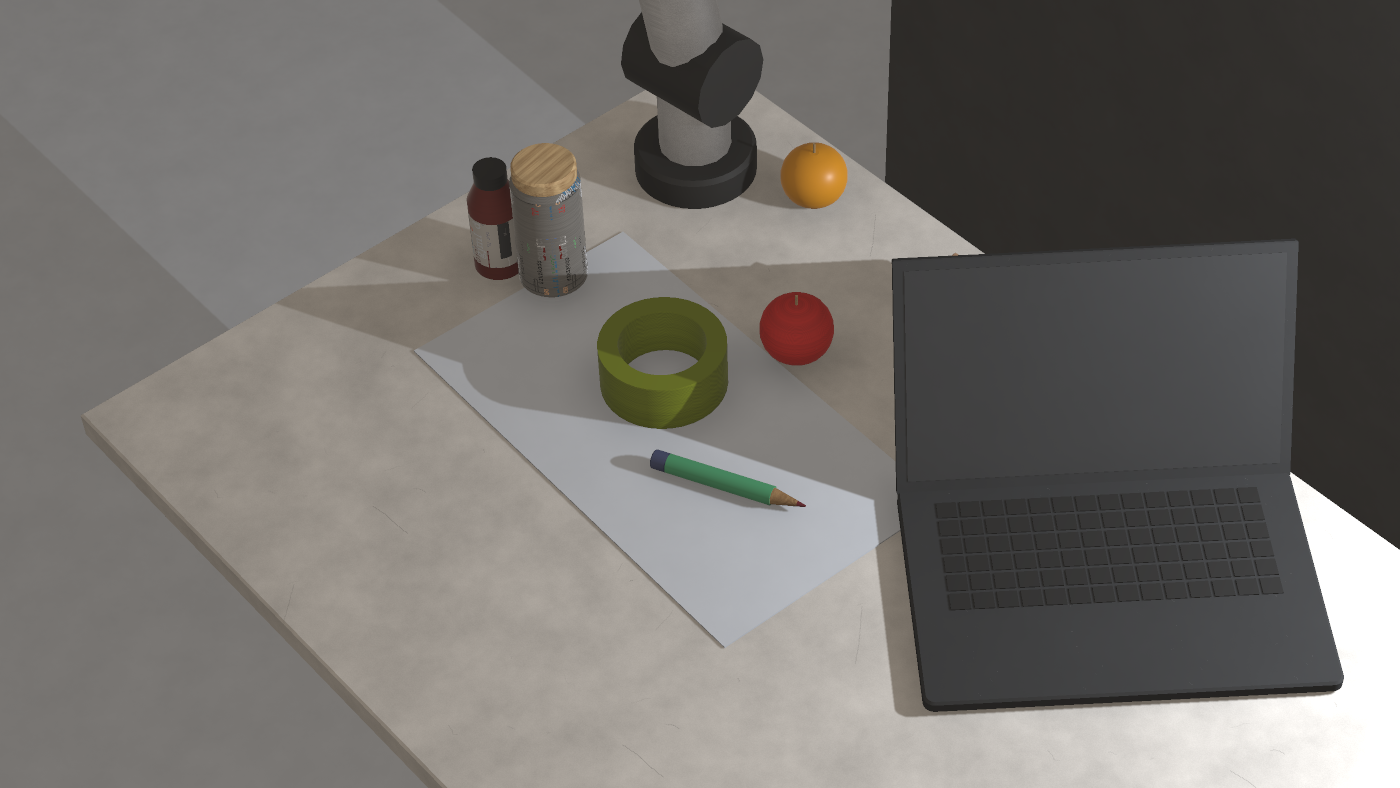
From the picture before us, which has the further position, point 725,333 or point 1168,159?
point 1168,159

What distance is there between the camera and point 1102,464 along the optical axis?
210.8cm

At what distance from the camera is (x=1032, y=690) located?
1972 millimetres

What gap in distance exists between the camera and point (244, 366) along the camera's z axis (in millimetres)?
2250

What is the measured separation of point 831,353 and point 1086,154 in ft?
1.577

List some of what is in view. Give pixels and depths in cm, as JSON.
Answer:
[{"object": "marker", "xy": [720, 479], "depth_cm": 212.3}]

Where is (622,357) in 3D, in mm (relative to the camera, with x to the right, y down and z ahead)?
(-67, -31, 2219)

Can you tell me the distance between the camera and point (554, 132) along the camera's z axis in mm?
3429

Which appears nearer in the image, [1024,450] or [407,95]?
[1024,450]

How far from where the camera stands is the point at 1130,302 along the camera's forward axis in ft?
6.766

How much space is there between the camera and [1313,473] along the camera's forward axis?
8.387 feet

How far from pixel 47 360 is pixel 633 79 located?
1.148 metres

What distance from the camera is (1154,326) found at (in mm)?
2070

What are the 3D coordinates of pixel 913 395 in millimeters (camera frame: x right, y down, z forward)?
(173, 1, 2084)

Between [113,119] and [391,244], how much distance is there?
1252mm

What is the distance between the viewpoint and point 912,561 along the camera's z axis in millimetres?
2062

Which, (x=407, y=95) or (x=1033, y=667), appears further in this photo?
(x=407, y=95)

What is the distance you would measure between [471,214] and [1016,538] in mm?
568
